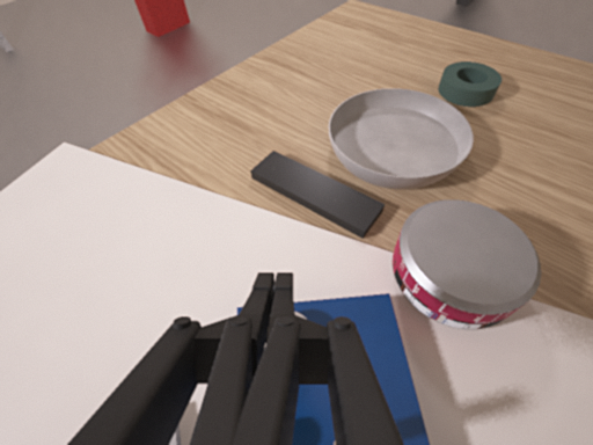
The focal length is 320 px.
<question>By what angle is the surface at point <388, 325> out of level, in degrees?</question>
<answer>Around 0°.</answer>
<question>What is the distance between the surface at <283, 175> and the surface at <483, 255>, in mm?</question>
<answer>Around 167mm.</answer>
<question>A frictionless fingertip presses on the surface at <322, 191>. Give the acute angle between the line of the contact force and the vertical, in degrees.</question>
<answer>Around 0°.</answer>
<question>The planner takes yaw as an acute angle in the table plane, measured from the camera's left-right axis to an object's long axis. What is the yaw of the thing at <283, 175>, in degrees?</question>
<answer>Around 37°.</answer>
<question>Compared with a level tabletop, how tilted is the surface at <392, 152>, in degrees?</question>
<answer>Around 0°.</answer>
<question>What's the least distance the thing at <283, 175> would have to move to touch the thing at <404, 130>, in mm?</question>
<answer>Around 15mm.</answer>
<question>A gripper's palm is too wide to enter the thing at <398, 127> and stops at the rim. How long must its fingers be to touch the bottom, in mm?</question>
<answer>Around 18mm.</answer>
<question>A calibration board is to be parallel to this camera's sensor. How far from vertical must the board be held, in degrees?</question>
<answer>Around 53°.</answer>
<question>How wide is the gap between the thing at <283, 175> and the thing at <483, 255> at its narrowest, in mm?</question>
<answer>Around 24mm.</answer>
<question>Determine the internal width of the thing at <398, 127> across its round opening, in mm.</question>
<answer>Around 127mm.</answer>
